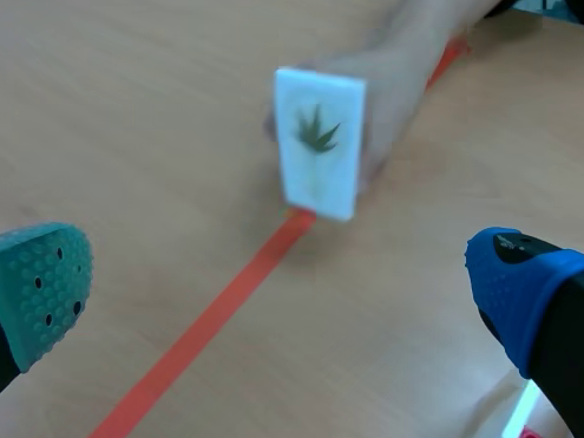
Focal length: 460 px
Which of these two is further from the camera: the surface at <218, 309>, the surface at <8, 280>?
The surface at <218, 309>.
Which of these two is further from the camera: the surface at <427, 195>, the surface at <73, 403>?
The surface at <427, 195>.
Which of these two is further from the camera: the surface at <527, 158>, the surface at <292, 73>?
The surface at <527, 158>.
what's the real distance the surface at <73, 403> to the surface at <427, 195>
~12.4 inches.
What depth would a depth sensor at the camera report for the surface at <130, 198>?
~16.9 inches.
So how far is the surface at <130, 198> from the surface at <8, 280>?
~13.8 inches.
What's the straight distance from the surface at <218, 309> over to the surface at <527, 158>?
~11.9 inches.
